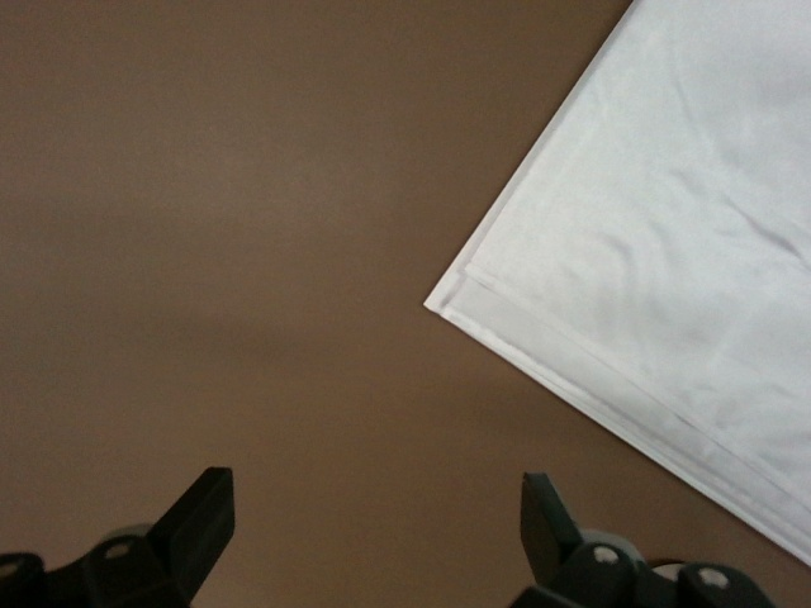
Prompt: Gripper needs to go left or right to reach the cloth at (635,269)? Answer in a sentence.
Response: In this image, the cloth at (635,269) sits on the gripper's right.

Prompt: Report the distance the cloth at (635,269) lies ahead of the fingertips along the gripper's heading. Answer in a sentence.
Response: Depth-wise, along the approach, the cloth at (635,269) lies in front of the fingers by 218 mm.

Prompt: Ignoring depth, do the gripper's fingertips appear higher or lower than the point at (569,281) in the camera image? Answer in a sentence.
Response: The gripper's fingertips are lower in the camera image.

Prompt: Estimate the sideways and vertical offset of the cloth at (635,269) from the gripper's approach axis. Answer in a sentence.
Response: To center the cloth at (635,269) on the tool axis, the gripper moves 183 mm to the right and 74 mm up.

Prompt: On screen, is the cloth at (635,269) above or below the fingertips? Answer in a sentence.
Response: The cloth at (635,269) appears above the fingertips in the image.

